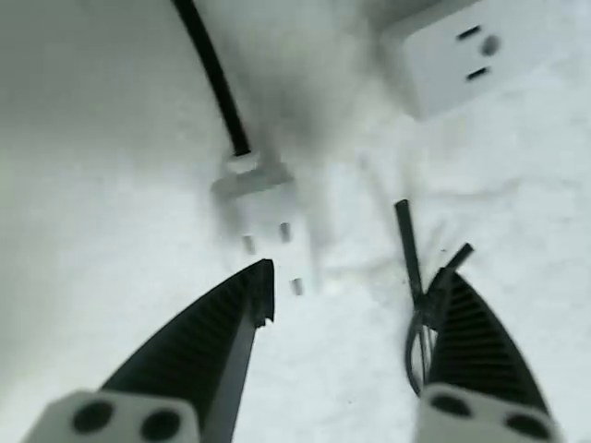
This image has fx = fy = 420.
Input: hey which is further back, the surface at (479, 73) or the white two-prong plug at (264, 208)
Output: Checking the surface at (479, 73) against the white two-prong plug at (264, 208), the farther from the camera turns out to be the white two-prong plug at (264, 208).
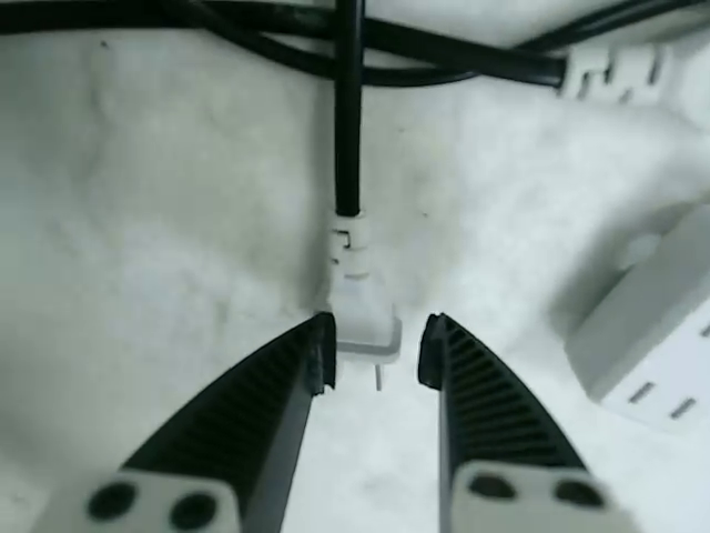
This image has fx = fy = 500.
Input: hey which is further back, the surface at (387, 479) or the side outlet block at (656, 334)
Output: Checking the surface at (387, 479) against the side outlet block at (656, 334), the farther from the camera turns out to be the surface at (387, 479).
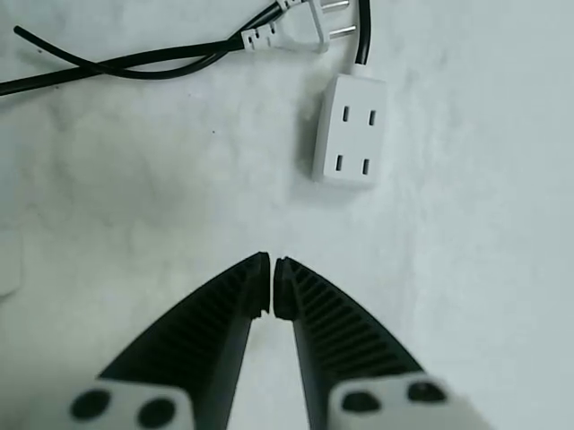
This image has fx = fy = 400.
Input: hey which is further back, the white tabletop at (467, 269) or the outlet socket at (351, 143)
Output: Checking the white tabletop at (467, 269) against the outlet socket at (351, 143), the farther from the camera turns out to be the white tabletop.
